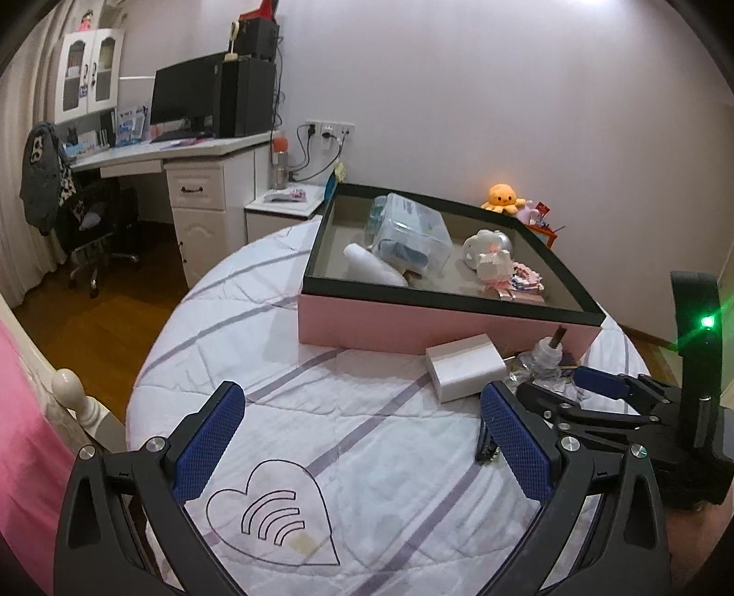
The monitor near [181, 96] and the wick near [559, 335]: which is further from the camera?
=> monitor
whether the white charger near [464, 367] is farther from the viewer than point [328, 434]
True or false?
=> true
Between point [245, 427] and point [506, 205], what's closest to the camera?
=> point [245, 427]
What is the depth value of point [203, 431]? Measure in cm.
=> 7.1
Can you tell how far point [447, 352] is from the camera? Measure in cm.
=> 19.3
